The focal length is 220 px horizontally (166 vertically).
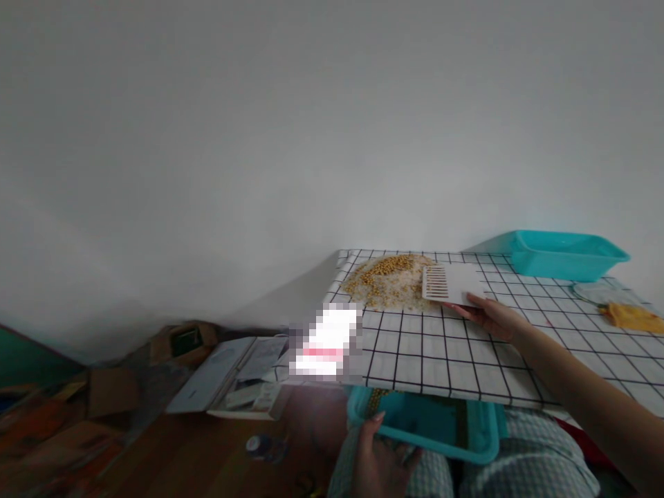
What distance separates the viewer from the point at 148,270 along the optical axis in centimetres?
119.2

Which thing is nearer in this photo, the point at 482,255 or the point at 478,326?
the point at 478,326

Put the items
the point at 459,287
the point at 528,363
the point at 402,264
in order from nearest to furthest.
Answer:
the point at 528,363 → the point at 459,287 → the point at 402,264

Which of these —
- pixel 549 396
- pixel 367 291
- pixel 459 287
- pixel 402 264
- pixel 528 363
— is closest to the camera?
pixel 549 396

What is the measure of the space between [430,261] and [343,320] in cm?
30.6

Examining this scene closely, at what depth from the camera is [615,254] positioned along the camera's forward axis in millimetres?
350

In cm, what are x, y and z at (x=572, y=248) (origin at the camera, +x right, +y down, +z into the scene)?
(59.5, -0.2, 43.0)

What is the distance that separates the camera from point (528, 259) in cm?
41.7

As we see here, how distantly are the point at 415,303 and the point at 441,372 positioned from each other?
0.158 m

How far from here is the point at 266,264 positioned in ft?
2.880

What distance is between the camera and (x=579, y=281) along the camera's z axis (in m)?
0.391

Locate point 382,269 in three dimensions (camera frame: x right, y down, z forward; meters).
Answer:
(0.123, 0.068, 0.513)

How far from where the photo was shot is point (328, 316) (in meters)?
0.403

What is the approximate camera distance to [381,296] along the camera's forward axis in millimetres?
446

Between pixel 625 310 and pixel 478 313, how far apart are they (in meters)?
0.275

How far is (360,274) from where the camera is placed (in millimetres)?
528

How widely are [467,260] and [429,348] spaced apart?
0.351 m

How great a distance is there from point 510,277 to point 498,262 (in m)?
0.080

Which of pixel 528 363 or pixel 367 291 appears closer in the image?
pixel 528 363

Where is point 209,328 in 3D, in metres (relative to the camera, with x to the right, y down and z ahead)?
(-0.609, 0.545, 1.292)

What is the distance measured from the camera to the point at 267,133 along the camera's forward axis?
2.304 feet

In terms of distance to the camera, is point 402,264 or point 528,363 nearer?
point 528,363

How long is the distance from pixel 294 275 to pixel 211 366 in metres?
0.728
